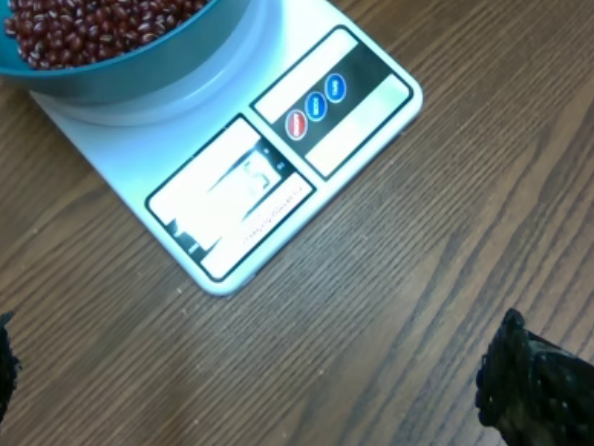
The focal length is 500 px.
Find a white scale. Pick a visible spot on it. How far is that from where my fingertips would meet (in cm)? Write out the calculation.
Where the fingertips would meet: pixel (252, 348), depth ~ 9.5 cm
White scale: pixel (227, 155), depth ~ 25.2 cm
Forward = object depth - fingertip depth = 25.2 - 9.5 = 15.7 cm
Right of the fingertips ~ -1.4 cm
Down from the fingertips ~ -4.2 cm
Total distance = sqrt(forward**2 + right**2 + down**2) = sqrt(15.7**2 + (-1.4)**2 + (-4.2)**2) = 16.3 cm
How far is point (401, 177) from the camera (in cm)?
26.1
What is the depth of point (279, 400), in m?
0.234
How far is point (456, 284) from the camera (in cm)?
24.3
